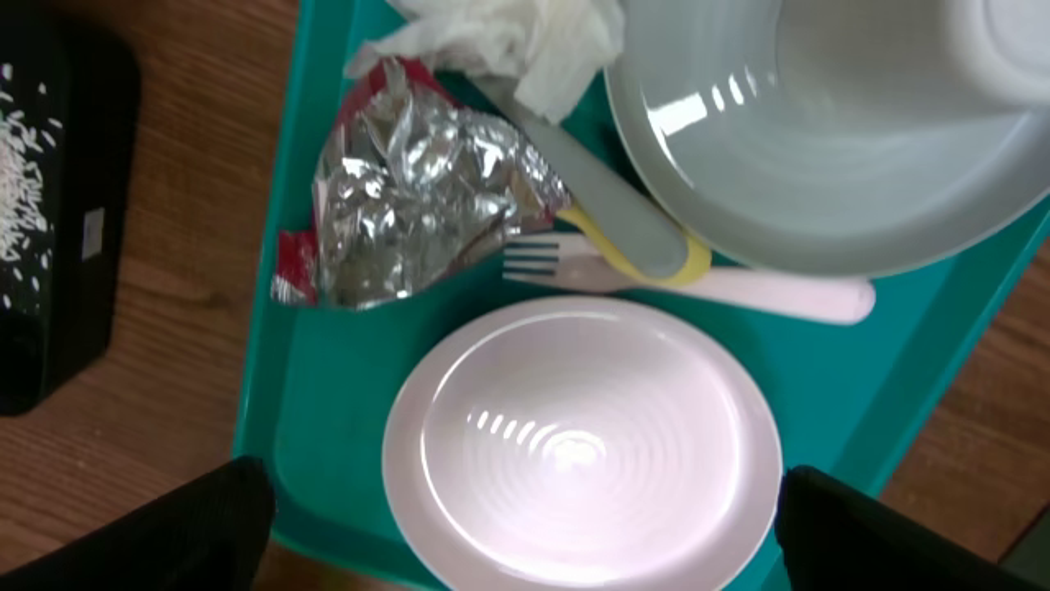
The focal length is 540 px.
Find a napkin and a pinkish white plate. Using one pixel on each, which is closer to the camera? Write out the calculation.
Napkin: pixel (545, 41), depth ≈ 17.1 cm
Pinkish white plate: pixel (581, 444), depth ≈ 26.3 cm
Comparison: 17.1 < 26.3
Answer: napkin
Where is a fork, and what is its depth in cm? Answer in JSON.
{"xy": [822, 301], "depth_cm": 22.6}
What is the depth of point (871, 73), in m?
0.168
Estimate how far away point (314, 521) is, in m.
0.292
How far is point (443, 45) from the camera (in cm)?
17.1
